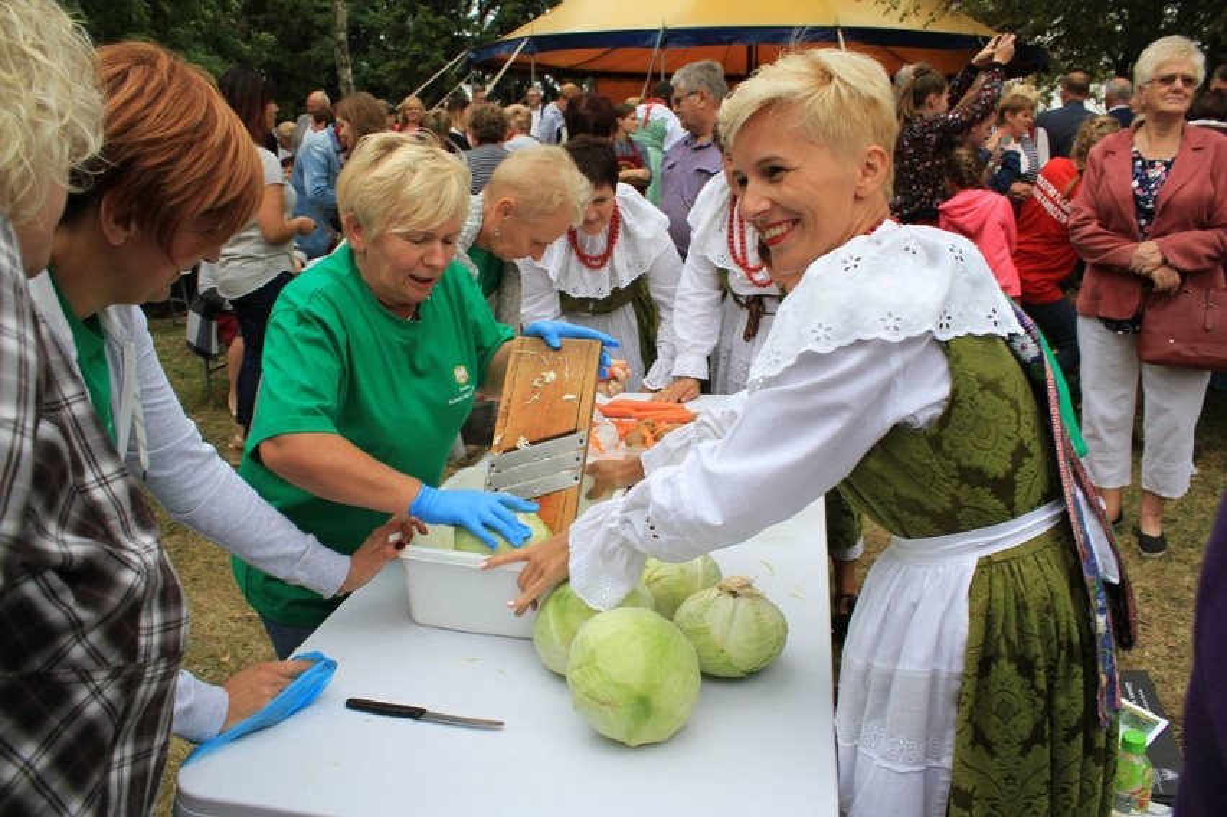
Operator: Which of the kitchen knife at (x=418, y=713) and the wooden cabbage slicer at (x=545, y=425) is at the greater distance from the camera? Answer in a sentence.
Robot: Between the kitchen knife at (x=418, y=713) and the wooden cabbage slicer at (x=545, y=425), the object deeper in the scene is the wooden cabbage slicer.
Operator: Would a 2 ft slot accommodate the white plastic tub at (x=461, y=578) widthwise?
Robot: Yep.
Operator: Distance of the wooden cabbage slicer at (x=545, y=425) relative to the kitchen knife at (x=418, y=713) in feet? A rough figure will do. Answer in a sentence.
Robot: Measured in 3D, the distance from the kitchen knife at (x=418, y=713) to the wooden cabbage slicer at (x=545, y=425) is 2 ft.
